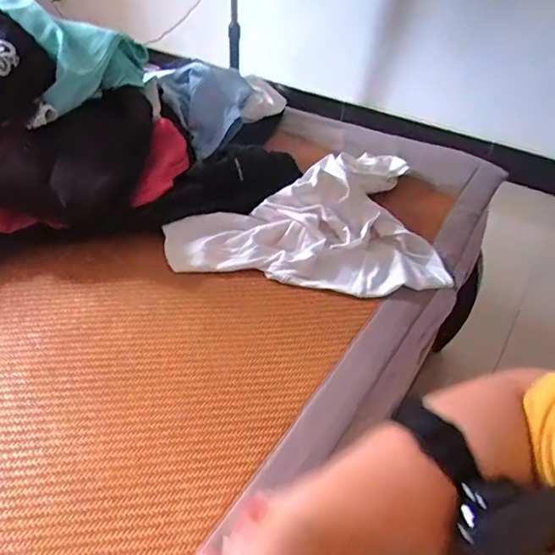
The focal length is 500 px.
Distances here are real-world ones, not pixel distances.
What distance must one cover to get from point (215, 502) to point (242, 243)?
0.335 meters

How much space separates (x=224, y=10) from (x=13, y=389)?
5.370 ft

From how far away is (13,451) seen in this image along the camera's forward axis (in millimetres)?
448

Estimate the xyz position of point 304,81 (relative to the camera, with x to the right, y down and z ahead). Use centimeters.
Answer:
(12.4, -88.2, 224.2)

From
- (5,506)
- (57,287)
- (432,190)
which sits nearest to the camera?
(5,506)

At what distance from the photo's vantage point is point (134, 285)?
612 mm

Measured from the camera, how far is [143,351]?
1.773ft

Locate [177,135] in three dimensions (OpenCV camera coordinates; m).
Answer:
(-0.151, -0.214, 0.751)

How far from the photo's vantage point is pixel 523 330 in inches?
56.76

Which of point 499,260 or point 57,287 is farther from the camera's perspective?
point 499,260

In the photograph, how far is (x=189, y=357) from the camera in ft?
1.760

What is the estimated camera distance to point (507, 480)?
11.66 inches

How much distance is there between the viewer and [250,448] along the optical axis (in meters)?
0.462

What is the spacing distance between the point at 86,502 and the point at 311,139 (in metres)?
0.724

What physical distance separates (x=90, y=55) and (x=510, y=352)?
1328mm

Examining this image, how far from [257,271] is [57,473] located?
31.9cm

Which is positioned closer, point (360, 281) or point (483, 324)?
point (360, 281)

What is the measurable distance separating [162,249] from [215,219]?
84 millimetres

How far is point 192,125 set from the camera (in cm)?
82.0

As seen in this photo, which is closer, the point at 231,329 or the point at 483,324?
the point at 231,329

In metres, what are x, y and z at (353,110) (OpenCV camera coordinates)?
(0.350, -0.771, 2.299)

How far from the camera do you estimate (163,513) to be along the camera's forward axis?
1.356ft

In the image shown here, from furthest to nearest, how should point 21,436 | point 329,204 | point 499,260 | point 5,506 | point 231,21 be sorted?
point 231,21 → point 499,260 → point 329,204 → point 21,436 → point 5,506
